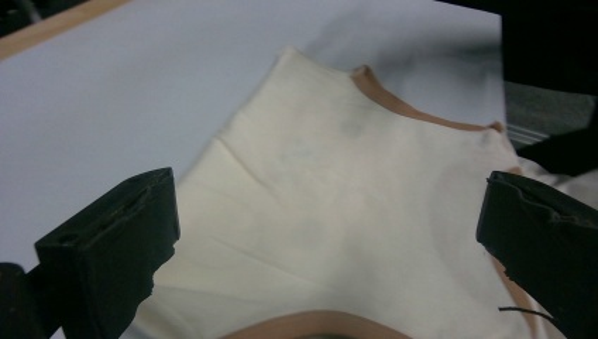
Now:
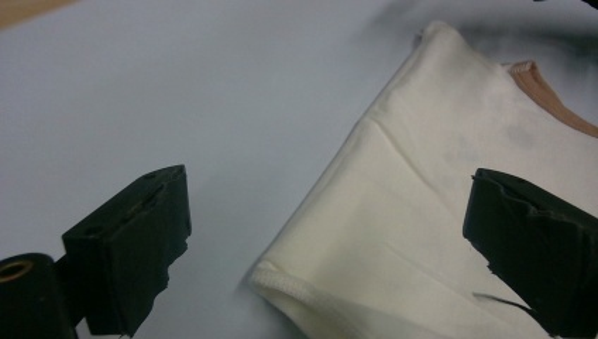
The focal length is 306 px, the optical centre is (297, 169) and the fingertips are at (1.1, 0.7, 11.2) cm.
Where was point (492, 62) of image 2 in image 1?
[335, 71]
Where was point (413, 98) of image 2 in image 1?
[256, 113]
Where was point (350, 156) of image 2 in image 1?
[190, 170]
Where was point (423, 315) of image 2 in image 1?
[236, 288]
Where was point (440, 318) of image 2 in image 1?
[250, 287]
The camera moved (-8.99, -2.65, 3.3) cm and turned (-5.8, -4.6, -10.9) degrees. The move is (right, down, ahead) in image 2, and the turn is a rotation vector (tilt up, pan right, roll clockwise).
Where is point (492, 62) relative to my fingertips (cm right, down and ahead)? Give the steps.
Same point in image 1: (335, 71)
Lens distortion: small
Without the rotation = (335, 71) rotated by (5.8, 4.6, 10.9) degrees = (384, 46)
Disparity in x = 384 - 492 = -108 px
Pixels from centre = 384 - 297 = 87 px
Depth = (focal length * move right - pixels from centre * move ahead) / disparity = (306 * (-8.99) - 87 * 3.3) / (-108) = (-2750.94 - 287.1) / (-108) = -3038.04 / (-108) = 28.1 cm
Right of the camera ≈ 18.1 cm
Down from the camera ≈ -9.9 cm
Offset = (right, down, depth) - fingertips = (18.1, -9.9, 28.1) - (1.1, 0.7, 11.2) = (17.0, -10.6, 16.9) cm
Would closing now pinch that exact spot? no
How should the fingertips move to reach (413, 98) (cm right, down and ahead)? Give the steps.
Same point in image 1: (256, 113)
Lens distortion: small
Without the rotation = (256, 113) rotated by (5.8, 4.6, 10.9) degrees = (294, 76)
Disparity in x = 294 - 413 = -119 px
Pixels from centre = 294 - 297 = -3 px
Depth = (focal length * move right - pixels from centre * move ahead) / disparity = (306 * (-8.99) - (-3) * 3.3) / (-119) = (-2750.94 - (-9.9)) / (-119) = -2741.04 / (-119) = 23.0 cm
Right of the camera = (x - centre x) * depth / focal length = (413 - 297) * 23.0 / 306 = 8.7 cm
Down from the camera = (y - centre y) * depth / focal length = (98 - 169) * 23.0 / 306 = -5.3 cm
Offset = (right, down, depth) - fingertips = (8.7, -5.3, 23.0) - (1.1, 0.7, 11.2) = (7.6, -6.0, 11.8) cm
Would closing now pinch that exact spot? no
